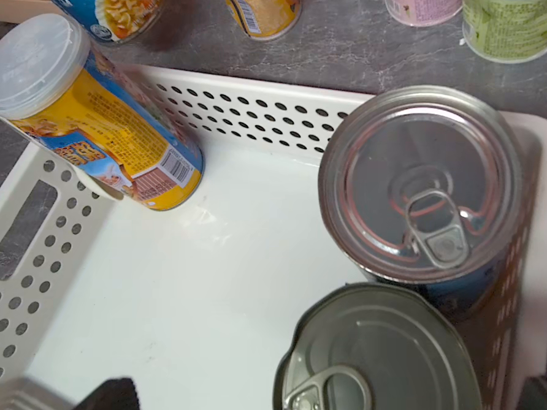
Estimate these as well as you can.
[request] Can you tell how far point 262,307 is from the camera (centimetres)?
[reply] ~29.3 centimetres.
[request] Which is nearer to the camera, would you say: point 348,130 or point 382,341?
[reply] Point 382,341.
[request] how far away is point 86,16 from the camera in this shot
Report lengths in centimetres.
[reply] ~33.6 centimetres.
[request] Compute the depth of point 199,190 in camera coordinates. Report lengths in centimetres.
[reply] ~34.8 centimetres.
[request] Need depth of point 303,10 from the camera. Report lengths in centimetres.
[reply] ~39.2 centimetres.
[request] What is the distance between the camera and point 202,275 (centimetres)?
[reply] ~31.9 centimetres.
